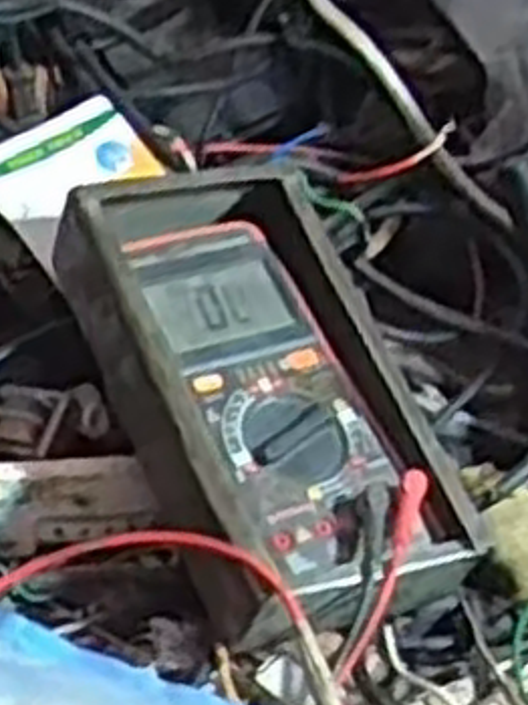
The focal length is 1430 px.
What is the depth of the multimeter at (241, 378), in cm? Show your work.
Endpoints: (123, 182), (347, 626)
Physical span ≈ 20.9 cm
Apparent span = sqrt((347 - 123)^2 + (626 - 182)^2) = 497 px
Depth = focal length * physical span / apparent span = 1430 * 20.9 / 497 = 60.1 cm
